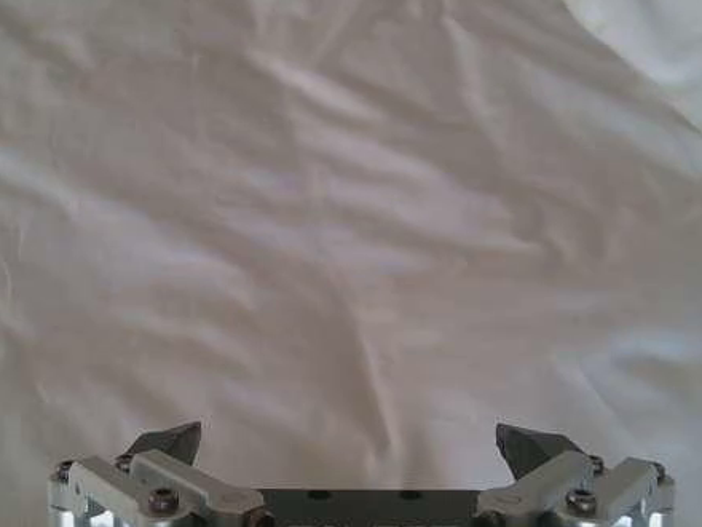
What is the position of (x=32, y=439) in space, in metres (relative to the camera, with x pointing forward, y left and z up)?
(0.329, 0.175, -0.097)

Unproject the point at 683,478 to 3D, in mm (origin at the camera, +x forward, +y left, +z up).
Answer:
(272, -144, -93)

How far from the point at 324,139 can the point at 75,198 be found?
0.628 ft

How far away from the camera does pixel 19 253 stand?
1.413 ft

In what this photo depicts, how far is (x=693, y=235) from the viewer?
37.2 cm

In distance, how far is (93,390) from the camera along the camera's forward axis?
348mm

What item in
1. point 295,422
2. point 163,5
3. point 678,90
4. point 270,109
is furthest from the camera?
point 163,5

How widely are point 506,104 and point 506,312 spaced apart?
0.199 meters

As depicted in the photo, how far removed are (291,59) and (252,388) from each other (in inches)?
12.68

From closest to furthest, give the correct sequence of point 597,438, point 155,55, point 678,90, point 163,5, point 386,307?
point 597,438 < point 386,307 < point 678,90 < point 155,55 < point 163,5

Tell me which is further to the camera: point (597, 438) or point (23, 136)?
point (23, 136)

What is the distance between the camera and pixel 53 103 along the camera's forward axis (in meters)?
0.540

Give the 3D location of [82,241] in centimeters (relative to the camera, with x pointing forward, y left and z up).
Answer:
(43.2, 19.0, 1.5)

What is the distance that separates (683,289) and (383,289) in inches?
6.37

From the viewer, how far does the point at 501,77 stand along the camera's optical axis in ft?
1.638

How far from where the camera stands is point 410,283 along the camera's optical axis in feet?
1.234

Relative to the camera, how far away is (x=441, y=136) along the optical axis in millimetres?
460

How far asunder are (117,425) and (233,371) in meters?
0.069

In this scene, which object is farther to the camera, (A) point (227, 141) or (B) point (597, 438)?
(A) point (227, 141)

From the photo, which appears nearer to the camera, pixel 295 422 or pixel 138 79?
pixel 295 422

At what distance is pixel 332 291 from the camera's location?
0.385m

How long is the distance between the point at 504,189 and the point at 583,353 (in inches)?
5.46

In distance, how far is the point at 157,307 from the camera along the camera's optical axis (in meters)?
0.389
